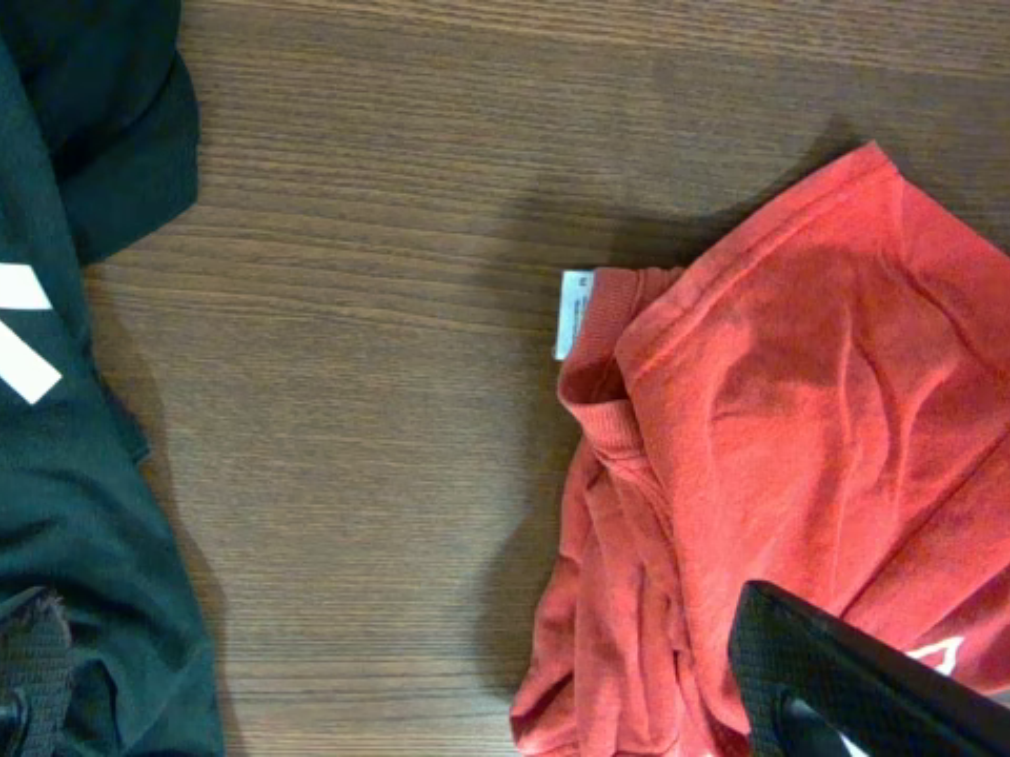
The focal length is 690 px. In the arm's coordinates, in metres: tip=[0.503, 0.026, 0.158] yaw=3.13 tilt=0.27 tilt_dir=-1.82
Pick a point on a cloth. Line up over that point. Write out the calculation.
Cloth: at (817, 387)
Going straight down, the gripper lands at: (374, 382)
Gap right in the picture ≈ 0.156 m
Gap up in the picture ≈ 0.003 m
Picture right, in the arm's axes = (cos(yaw), sin(yaw)) = (cos(3.13), sin(3.13)) = (-1.000, 0.012)
Picture up, in the arm's axes = (-sin(yaw), cos(yaw)) = (-0.012, -1.000)
Move = gap right × picture right + gap up × picture up = 0.156 × (-1.000, 0.012) + 0.003 × (-0.012, -1.000) = (-0.156, -0.001) m
New position = tip + move = (0.503, 0.026) + (-0.156, -0.001) = (0.347, 0.025) m
Distance to move = √((-0.156)² + (-0.001)²) = 0.156 m
Lined up before moving (within 0.02 m)? 0.156 ≥ 0.02, so no
